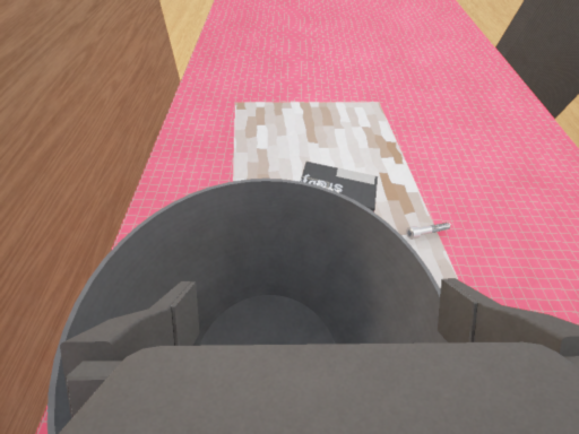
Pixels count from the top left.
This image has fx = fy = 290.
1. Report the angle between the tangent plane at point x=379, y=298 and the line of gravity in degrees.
8 deg
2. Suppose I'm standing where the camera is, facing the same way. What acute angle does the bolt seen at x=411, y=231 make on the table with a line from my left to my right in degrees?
14 deg
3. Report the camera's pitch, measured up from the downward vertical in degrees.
35 deg
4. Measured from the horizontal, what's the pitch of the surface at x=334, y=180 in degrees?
0 deg
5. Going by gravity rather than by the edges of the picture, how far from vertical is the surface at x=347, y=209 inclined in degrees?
2 deg
